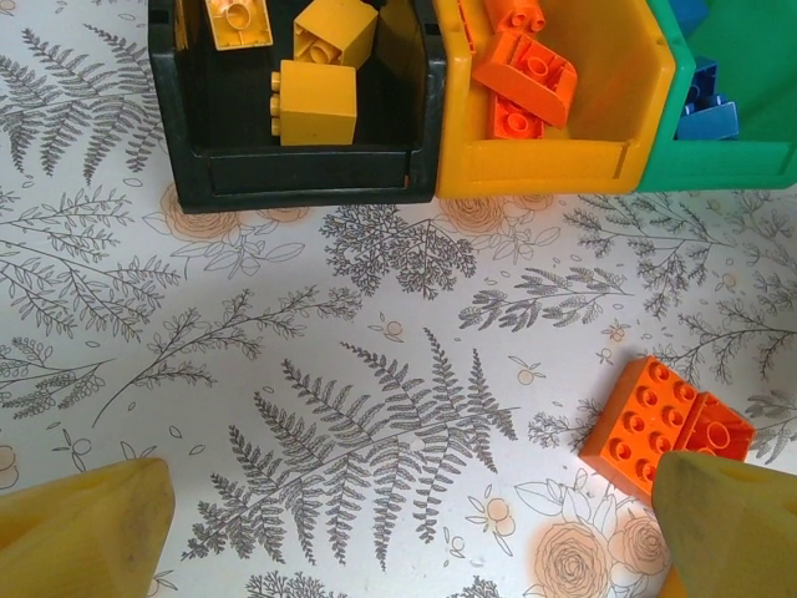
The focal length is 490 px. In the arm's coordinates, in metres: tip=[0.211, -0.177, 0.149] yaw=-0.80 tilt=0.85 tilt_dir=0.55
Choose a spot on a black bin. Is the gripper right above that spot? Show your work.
Black bin: at (231, 165)
Where the gripper would land: (338, 484)
Gap right in the picture ~ -0.056 m
Gap up in the picture ~ 0.131 m
Picture right, in the arm's axes = (cos(yaw), sin(yaw)) = (cos(-0.80), sin(-0.80)) = (0.697, -0.717)
Picture up, in the arm's axes = (-sin(yaw), cos(yaw)) = (0.717, 0.697)
Move = gap right * picture right + gap up * picture up = -0.056 * (0.697, -0.717) + 0.131 * (0.717, 0.697) = (0.055, 0.131) m
Target = tip + move = (0.211, -0.177) + (0.055, 0.131) = (0.266, -0.046) m
Distance to move = sqrt(0.055**2 + 0.131**2) = 0.142 m
Lined up (within 0.02 m)? 0.142 >= 0.02, so no
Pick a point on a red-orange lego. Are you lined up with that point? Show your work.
Red-orange lego: at (524, 71)
Where the gripper would land: (338, 484)
Gap right in the picture ~ 0.094 m
Gap up in the picture ~ 0.220 m
Picture right, in the arm's axes = (cos(yaw), sin(yaw)) = (cos(-0.80), sin(-0.80)) = (0.697, -0.717)
Picture up, in the arm's axes = (-sin(yaw), cos(yaw)) = (0.717, 0.697)
Move = gap right * picture right + gap up * picture up = 0.094 * (0.697, -0.717) + 0.220 * (0.717, 0.697) = (0.223, 0.086) m
Target = tip + move = (0.211, -0.177) + (0.223, 0.086) = (0.434, -0.091) m
Distance to move = sqrt(0.223**2 + 0.086**2) = 0.239 m
Lined up (within 0.02 m)? 0.239 >= 0.02, so no
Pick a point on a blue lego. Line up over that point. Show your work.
Blue lego: at (710, 118)
Where the gripper would land: (338, 484)
Gap right in the picture ~ 0.201 m
Gap up in the picture ~ 0.195 m
Picture right, in the arm's axes = (cos(yaw), sin(yaw)) = (cos(-0.80), sin(-0.80)) = (0.697, -0.717)
Picture up, in the arm's axes = (-sin(yaw), cos(yaw)) = (0.717, 0.697)
Move = gap right * picture right + gap up * picture up = 0.201 * (0.697, -0.717) + 0.195 * (0.717, 0.697) = (0.280, -0.008) m
Target = tip + move = (0.211, -0.177) + (0.280, -0.008) = (0.491, -0.185) m
Distance to move = sqrt(0.280**2 + (-0.008)**2) = 0.280 m
Lined up before the move (within 0.02 m)? 0.280 >= 0.02, so no
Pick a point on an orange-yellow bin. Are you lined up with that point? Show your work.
Orange-yellow bin: at (615, 46)
Where the gripper would land: (338, 484)
Gap right in the picture ~ 0.137 m
Gap up in the picture ~ 0.223 m
Picture right, in the arm's axes = (cos(yaw), sin(yaw)) = (cos(-0.80), sin(-0.80)) = (0.697, -0.717)
Picture up, in the arm's axes = (-sin(yaw), cos(yaw)) = (0.717, 0.697)
Move = gap right * picture right + gap up * picture up = 0.137 * (0.697, -0.717) + 0.223 * (0.717, 0.697) = (0.255, 0.057) m
Target = tip + move = (0.211, -0.177) + (0.255, 0.057) = (0.466, -0.120) m
Distance to move = sqrt(0.255**2 + 0.057**2) = 0.261 m
Lined up (within 0.02 m)? 0.261 >= 0.02, so no
